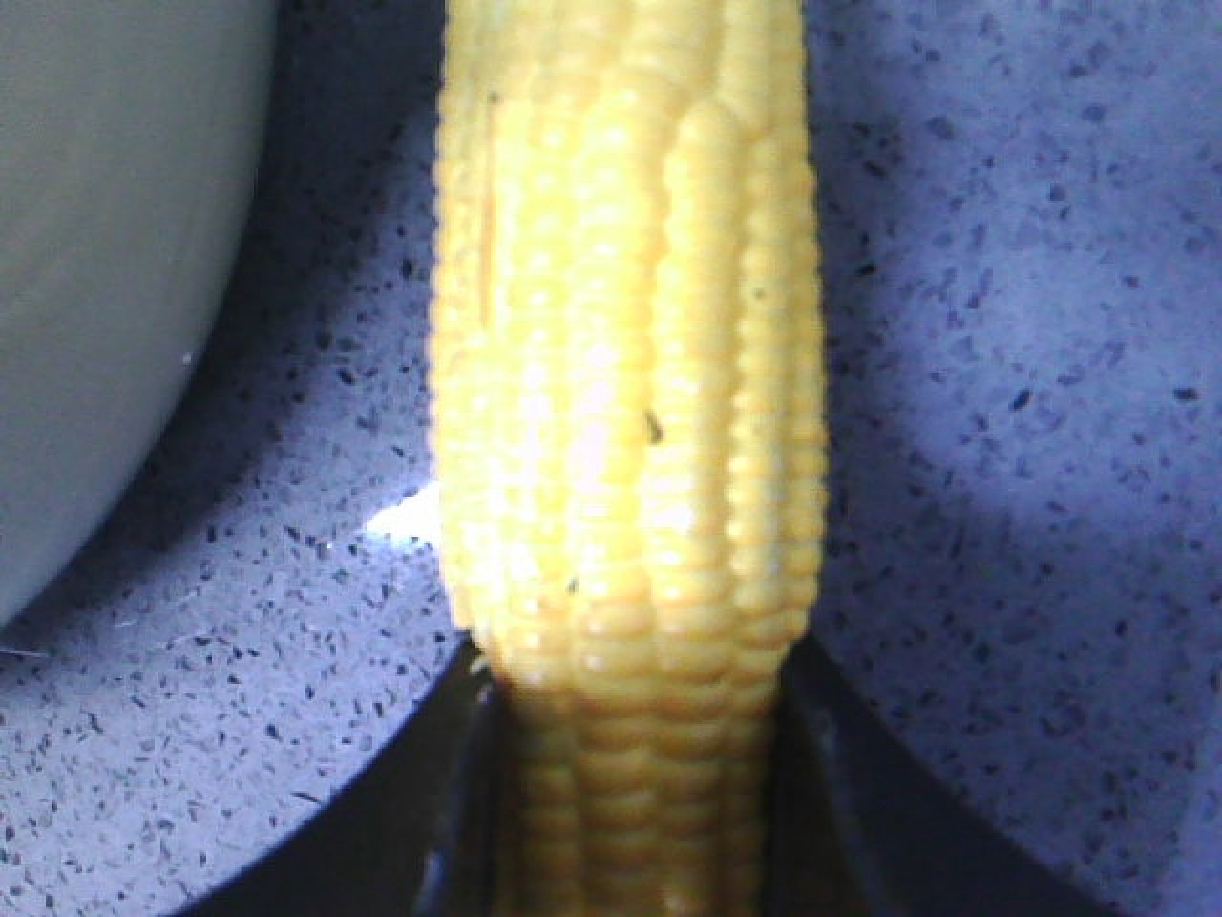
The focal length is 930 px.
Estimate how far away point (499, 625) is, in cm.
9.1
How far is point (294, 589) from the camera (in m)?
0.151
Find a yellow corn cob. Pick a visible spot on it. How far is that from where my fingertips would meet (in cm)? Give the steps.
Where the fingertips would meet: at (624, 692), depth ≈ 11.7 cm
Yellow corn cob: at (631, 447), depth ≈ 8.6 cm
Forward = object depth - fingertip depth = 8.6 - 11.7 = -3.1 cm
Right of the fingertips ≈ 0.0 cm
Down from the fingertips ≈ -3.1 cm
Straight-line distance = √(forward² + right² + down²) = √((-3.1)² + 0.0² + (-3.1)²) = 4.4 cm
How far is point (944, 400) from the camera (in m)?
0.130
